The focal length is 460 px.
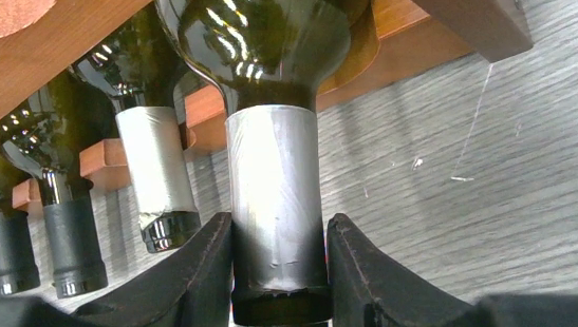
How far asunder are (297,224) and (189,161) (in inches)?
5.79

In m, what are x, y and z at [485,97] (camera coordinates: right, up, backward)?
(0.072, 0.024, -0.166)

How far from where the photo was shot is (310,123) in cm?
13.8

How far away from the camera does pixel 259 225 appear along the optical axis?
0.426 feet

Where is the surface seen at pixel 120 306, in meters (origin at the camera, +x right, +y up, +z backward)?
(-0.027, -0.023, -0.073)

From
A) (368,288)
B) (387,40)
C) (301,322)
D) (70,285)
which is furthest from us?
(70,285)

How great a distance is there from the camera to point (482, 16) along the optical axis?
130mm

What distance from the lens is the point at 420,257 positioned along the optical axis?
0.586 ft

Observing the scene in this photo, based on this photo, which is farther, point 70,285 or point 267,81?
point 70,285

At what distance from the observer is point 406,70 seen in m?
0.174

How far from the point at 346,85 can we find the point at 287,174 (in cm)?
6.5

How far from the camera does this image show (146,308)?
73 mm

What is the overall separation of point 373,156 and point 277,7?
0.087 metres

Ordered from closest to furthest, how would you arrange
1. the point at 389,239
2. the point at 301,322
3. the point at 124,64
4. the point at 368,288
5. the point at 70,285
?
the point at 368,288, the point at 301,322, the point at 389,239, the point at 124,64, the point at 70,285

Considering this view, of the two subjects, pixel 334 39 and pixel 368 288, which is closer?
pixel 368 288

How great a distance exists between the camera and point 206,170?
25.6 cm

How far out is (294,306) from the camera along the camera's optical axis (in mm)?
125

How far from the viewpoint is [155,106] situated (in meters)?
0.222

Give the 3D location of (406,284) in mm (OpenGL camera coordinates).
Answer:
(22, -23, -87)

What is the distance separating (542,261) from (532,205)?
1.9 centimetres

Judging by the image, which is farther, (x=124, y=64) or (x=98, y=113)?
(x=98, y=113)

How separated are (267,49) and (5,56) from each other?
0.216 feet

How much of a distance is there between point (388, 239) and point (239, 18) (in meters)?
0.108
